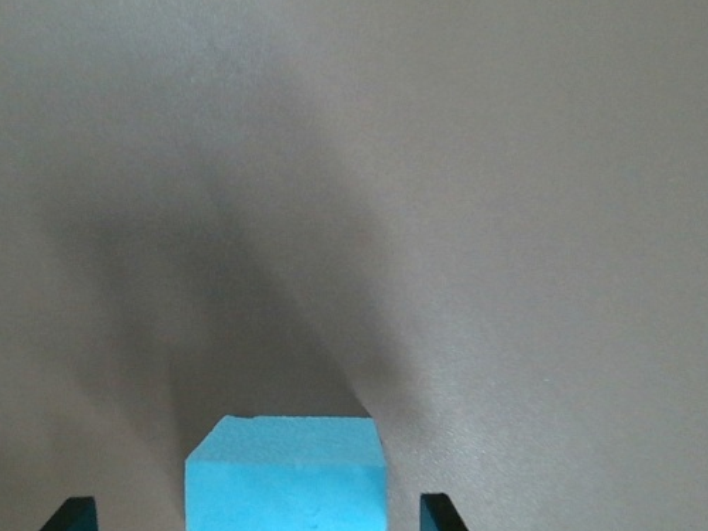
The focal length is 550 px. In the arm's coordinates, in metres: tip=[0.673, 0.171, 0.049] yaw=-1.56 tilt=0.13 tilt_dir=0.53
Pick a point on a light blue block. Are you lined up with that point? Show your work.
Light blue block: at (285, 492)
Where the gripper would land: (260, 501)
Offset right in the picture ≈ 0.008 m
Offset up in the picture ≈ 0.008 m
Picture right, in the arm's axes = (cos(yaw), sin(yaw)) = (cos(-1.56), sin(-1.56)) = (0.011, -1.000)
Picture up, in the arm's axes = (-sin(yaw), cos(yaw)) = (1.000, 0.011)
Move = offset right × picture right + offset up × picture up = 0.008 × (0.011, -1.000) + 0.008 × (1.000, 0.011) = (0.008, -0.008) m
Goal = tip + move = (0.673, 0.171) + (0.008, -0.008) = (0.681, 0.163) m
Length of the move = √(0.008² + (-0.008)²) = 0.011 m
Lined up (within 0.02 m)? 0.011 < 0.02, so yes
